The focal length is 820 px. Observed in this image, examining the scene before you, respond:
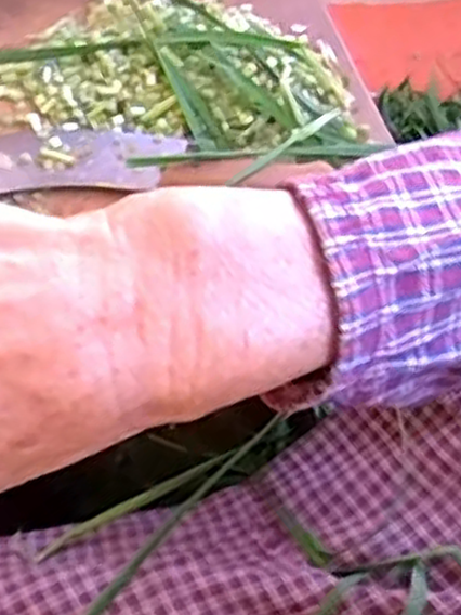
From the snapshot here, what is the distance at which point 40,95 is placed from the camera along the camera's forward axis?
63.7 cm

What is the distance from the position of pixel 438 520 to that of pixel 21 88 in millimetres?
439

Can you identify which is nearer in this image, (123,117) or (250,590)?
(250,590)

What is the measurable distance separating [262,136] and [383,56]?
2.150 feet

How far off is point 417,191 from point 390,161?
0.01 metres

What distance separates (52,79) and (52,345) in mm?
510

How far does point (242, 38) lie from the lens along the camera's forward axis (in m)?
0.62

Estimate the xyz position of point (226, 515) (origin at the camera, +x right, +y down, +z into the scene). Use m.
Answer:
(-0.002, 0.141, 0.587)

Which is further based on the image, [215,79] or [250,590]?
[215,79]

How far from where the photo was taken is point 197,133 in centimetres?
59.9

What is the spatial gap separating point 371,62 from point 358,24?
2.28 inches

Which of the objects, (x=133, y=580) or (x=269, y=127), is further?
(x=269, y=127)

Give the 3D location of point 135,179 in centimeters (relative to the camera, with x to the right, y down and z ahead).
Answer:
(-6.6, -9.0, 57.3)

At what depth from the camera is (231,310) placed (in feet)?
0.63

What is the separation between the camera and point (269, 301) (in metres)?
0.20

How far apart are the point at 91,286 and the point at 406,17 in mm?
1141

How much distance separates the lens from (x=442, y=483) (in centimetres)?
52.3

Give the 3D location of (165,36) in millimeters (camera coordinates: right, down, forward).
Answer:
(-52, -213, 633)

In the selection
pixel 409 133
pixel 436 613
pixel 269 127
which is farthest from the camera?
pixel 409 133

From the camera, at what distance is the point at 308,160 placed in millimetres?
578

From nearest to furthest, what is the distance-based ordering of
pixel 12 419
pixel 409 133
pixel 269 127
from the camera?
pixel 12 419 → pixel 269 127 → pixel 409 133

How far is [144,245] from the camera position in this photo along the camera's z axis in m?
0.19

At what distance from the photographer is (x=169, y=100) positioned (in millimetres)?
607
